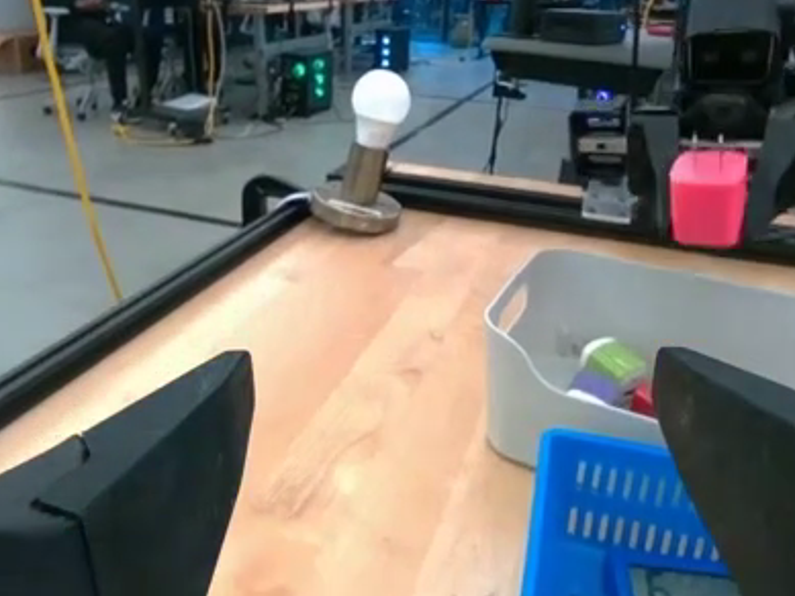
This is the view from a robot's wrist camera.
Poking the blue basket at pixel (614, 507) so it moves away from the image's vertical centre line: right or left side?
left
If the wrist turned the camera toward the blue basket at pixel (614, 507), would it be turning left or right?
right
